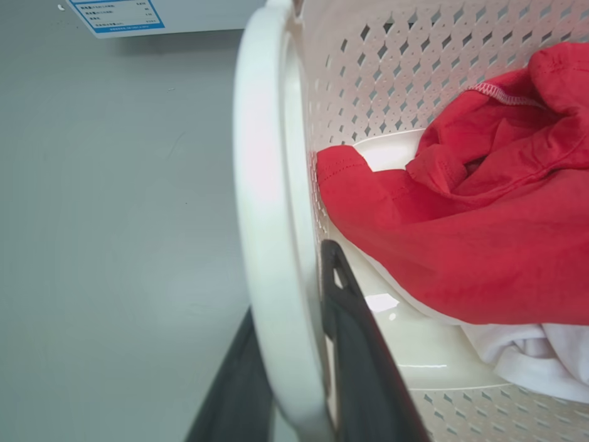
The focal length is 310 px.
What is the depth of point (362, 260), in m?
0.204
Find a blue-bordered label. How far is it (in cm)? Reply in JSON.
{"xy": [112, 16], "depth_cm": 20.1}
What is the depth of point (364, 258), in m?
0.202
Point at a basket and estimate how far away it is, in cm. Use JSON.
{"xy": [354, 66], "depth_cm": 16.0}
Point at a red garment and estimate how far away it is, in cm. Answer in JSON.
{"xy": [541, 234], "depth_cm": 14.3}
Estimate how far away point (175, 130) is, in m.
0.260
